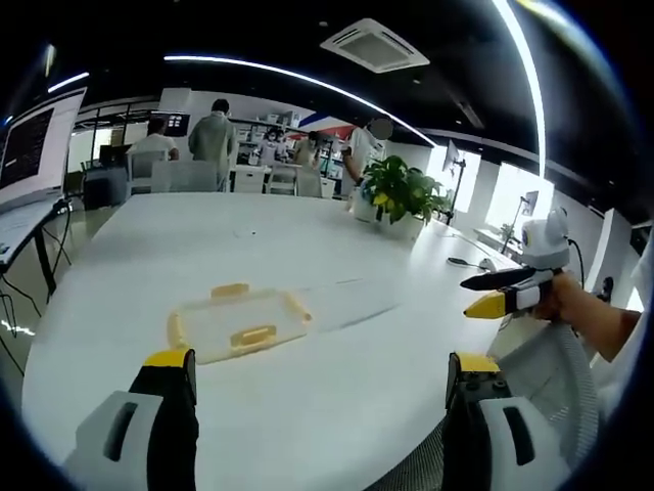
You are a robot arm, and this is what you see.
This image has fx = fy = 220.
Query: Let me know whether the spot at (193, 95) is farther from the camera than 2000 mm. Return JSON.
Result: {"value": true}
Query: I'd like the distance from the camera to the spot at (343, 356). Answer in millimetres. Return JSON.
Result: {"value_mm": 263}
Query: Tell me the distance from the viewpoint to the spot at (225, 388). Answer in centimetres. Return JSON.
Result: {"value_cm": 17.9}
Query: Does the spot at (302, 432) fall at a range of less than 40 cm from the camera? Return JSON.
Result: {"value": true}
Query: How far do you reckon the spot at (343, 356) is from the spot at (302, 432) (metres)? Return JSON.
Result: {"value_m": 0.123}
